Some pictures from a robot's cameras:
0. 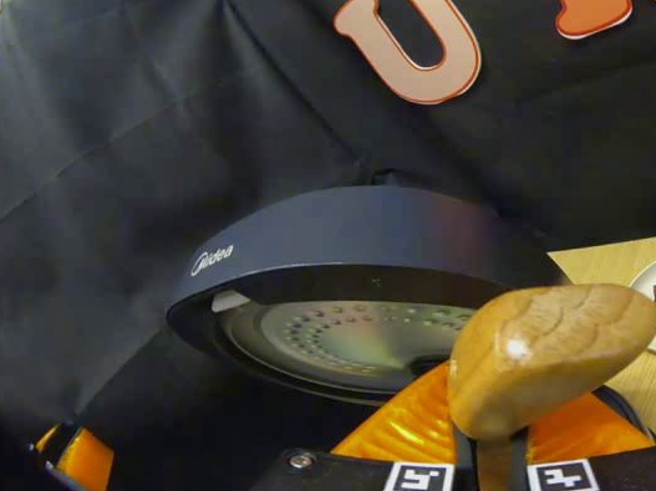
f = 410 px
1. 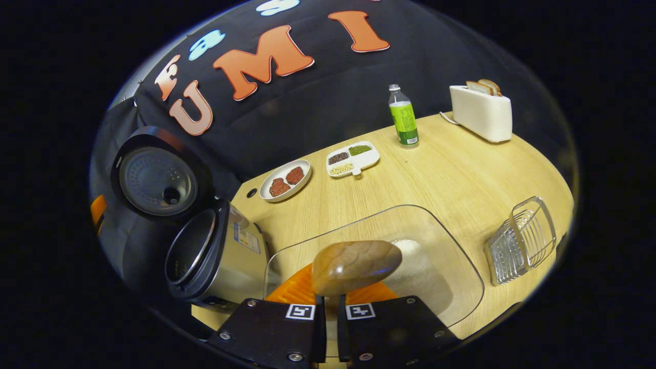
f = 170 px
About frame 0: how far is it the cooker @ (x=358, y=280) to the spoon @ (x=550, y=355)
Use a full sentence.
A straight line from the cooker @ (x=358, y=280) to the spoon @ (x=550, y=355) would be 2.3 inches long.
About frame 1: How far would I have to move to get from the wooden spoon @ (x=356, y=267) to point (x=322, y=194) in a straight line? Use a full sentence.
The direct distance between the wooden spoon @ (x=356, y=267) and point (x=322, y=194) works out to 14.0 inches.
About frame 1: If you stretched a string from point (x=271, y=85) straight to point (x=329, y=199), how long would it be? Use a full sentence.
distance from point (x=271, y=85) to point (x=329, y=199) is roughly 21.3 inches
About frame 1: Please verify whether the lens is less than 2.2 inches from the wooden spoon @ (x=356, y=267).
No.
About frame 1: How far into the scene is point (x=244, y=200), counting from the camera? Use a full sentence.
From the lens, point (x=244, y=200) is about 24.7 inches away.
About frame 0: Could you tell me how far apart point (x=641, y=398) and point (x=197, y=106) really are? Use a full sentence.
Going straight from point (x=641, y=398) to point (x=197, y=106) covers 42.4 inches.
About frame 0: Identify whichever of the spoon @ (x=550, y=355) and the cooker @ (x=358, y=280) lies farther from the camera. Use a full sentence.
Seen from the camera, of the spoon @ (x=550, y=355) and the cooker @ (x=358, y=280) the further one is the cooker.
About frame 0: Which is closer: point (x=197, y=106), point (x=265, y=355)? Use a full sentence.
Checking point (x=197, y=106) against point (x=265, y=355), the one with less depth is point (x=265, y=355).
